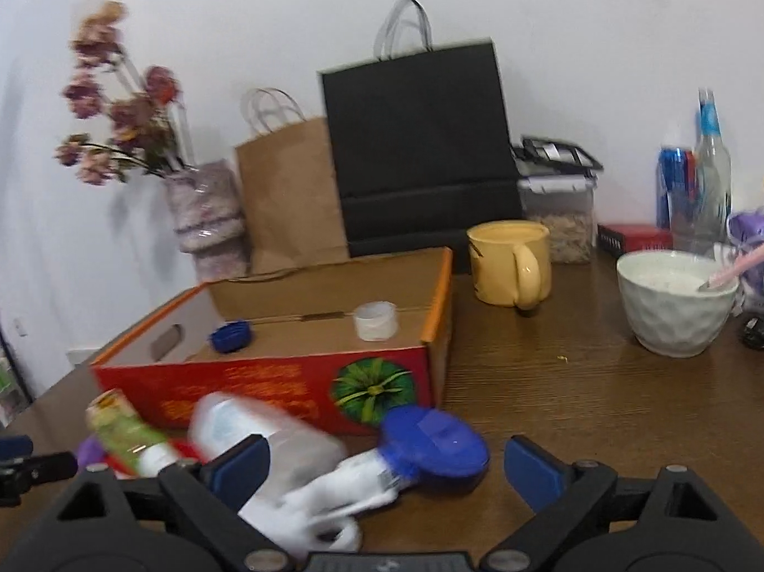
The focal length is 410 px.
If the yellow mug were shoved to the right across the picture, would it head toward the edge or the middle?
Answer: The edge.
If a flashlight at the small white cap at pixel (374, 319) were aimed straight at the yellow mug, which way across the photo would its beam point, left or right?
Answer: Right.
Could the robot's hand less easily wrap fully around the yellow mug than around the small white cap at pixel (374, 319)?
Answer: Yes.
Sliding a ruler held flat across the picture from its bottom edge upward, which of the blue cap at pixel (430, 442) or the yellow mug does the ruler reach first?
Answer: The blue cap.
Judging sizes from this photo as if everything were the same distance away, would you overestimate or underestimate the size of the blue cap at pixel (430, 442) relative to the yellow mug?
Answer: Overestimate.
